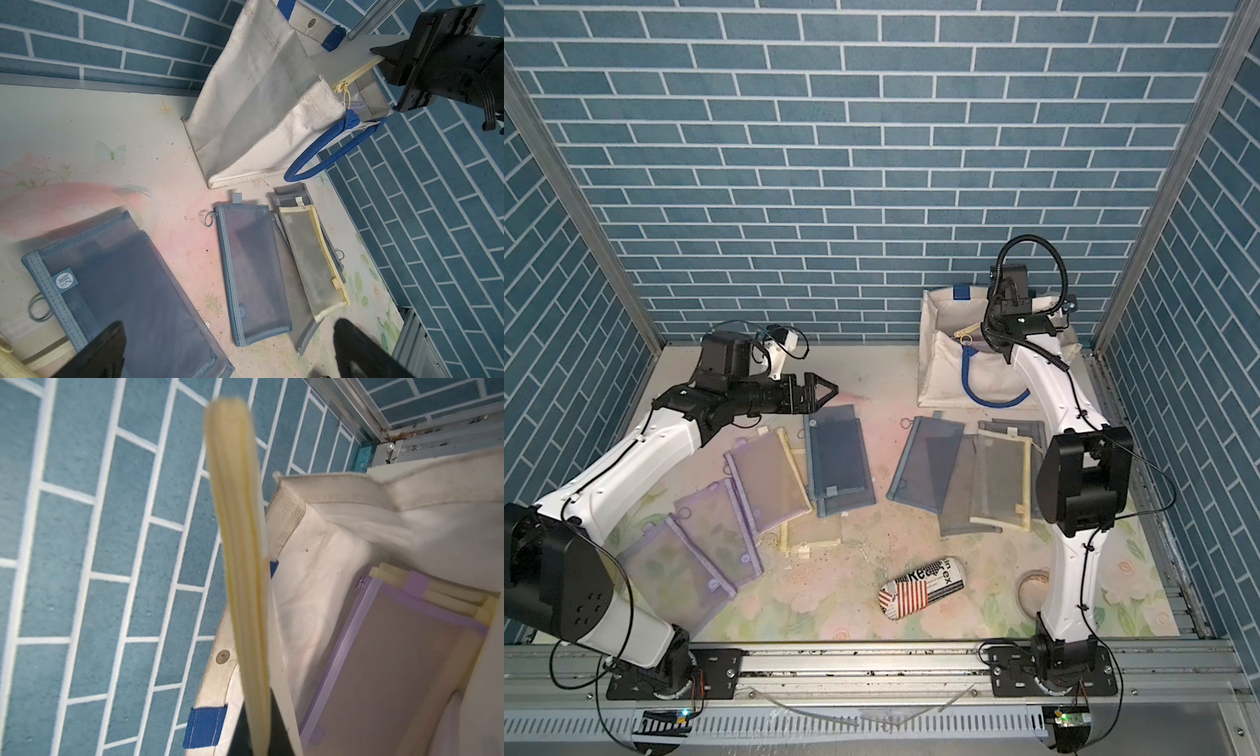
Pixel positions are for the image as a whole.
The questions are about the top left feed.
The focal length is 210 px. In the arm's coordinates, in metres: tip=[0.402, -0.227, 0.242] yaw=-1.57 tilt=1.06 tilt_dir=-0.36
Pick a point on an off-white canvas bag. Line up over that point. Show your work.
Off-white canvas bag: pixel (260, 108)
Spot straight below the gripper: (134, 322)
Offset right in the image ≈ 0.096 m
Offset up in the image ≈ 0.260 m
Image right, in the arm's axes = (cos(yaw), sin(yaw)) = (cos(-1.57), sin(-1.57)) = (0.001, -1.000)
Image up, in the arm's axes = (-sin(yaw), cos(yaw)) = (1.000, 0.001)
Move = offset right × image right + offset up × image up = 0.096 × (0.001, -1.000) + 0.260 × (1.000, 0.001) = (0.260, -0.096) m
New position = tip + move = (0.402, -0.227) + (0.260, -0.096) = (0.662, -0.323) m
Length of the move = √(0.260² + (-0.096)²) = 0.277 m
Lined up already (within 0.02 m)? 0.277 ≥ 0.02, so no
